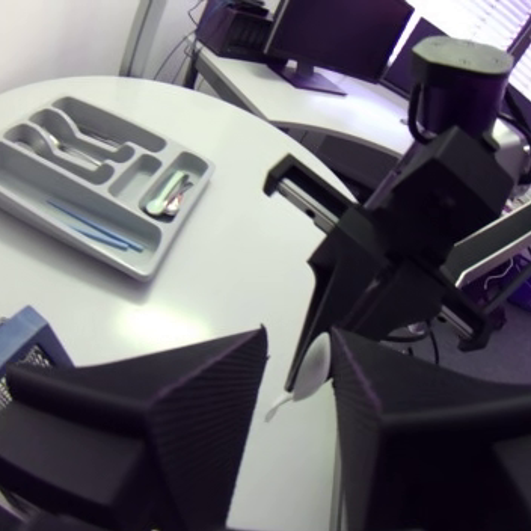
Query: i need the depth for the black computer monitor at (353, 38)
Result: 47.7 inches
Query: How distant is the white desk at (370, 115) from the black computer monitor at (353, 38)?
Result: 14.0 inches
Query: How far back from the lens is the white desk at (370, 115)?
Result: 56.1 inches
